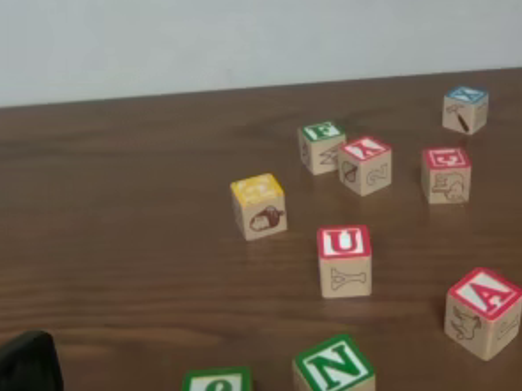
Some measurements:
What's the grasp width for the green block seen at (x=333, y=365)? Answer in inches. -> Approximately 1in.
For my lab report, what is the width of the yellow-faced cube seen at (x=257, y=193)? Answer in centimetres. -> Probably around 3cm.
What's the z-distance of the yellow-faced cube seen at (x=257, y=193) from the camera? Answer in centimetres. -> That's 39cm.
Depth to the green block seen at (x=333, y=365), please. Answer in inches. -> About 10in.
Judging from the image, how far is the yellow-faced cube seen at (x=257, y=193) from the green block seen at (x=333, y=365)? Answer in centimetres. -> About 15cm apart.
